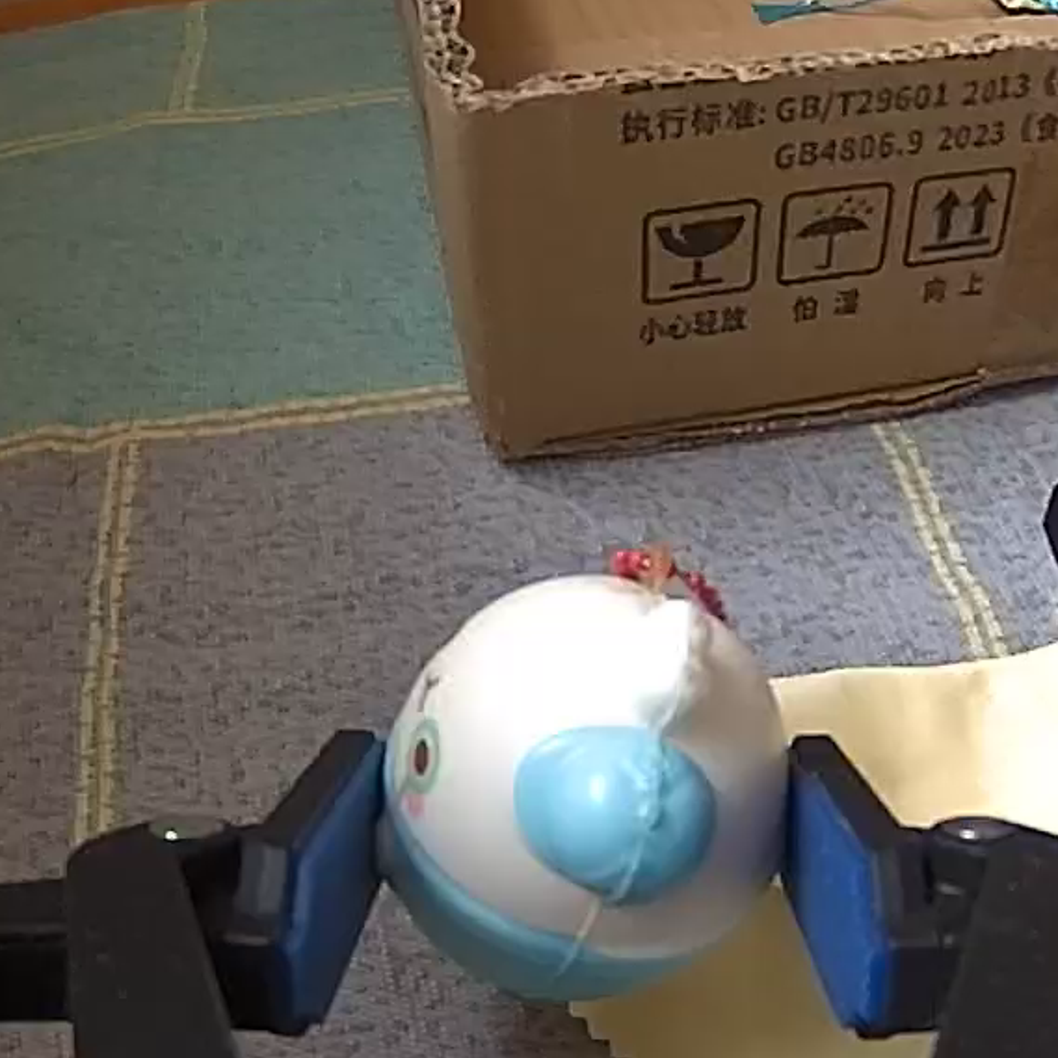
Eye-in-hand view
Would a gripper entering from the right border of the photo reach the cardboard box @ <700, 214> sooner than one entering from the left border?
yes
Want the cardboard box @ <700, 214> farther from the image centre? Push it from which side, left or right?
left
